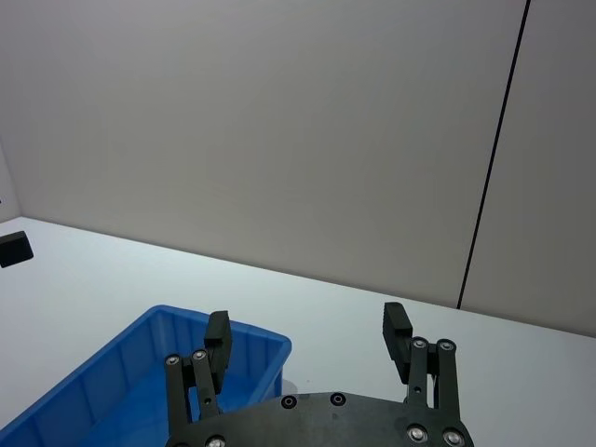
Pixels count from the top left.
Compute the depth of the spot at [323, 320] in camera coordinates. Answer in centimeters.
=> about 53.6 centimeters
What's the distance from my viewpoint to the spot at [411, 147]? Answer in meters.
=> about 0.512 meters
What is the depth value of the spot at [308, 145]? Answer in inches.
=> about 22.3 inches
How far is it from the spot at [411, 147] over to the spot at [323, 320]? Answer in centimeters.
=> about 27.7 centimeters
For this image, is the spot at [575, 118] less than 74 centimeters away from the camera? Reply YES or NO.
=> YES
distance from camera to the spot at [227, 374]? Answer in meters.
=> about 0.430 meters
